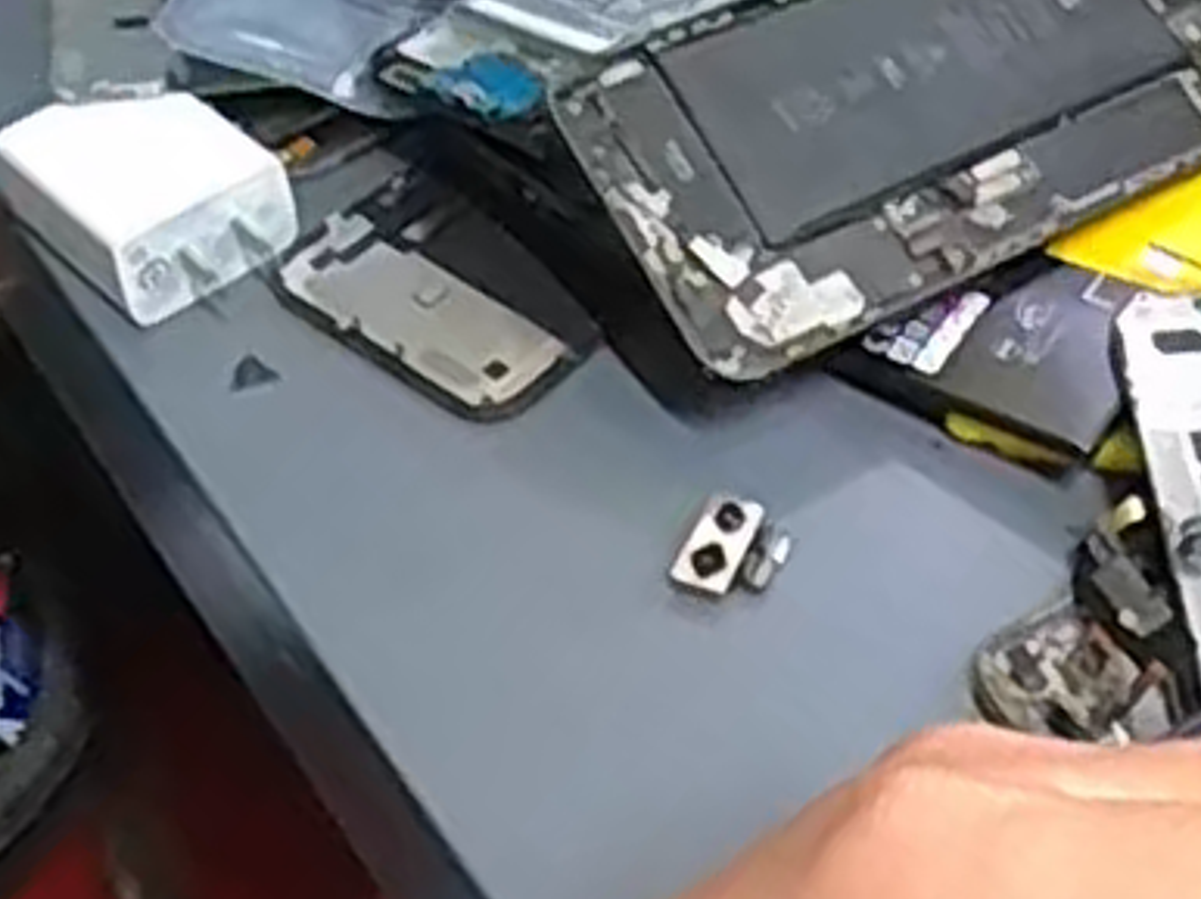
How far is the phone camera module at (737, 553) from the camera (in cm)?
34.3
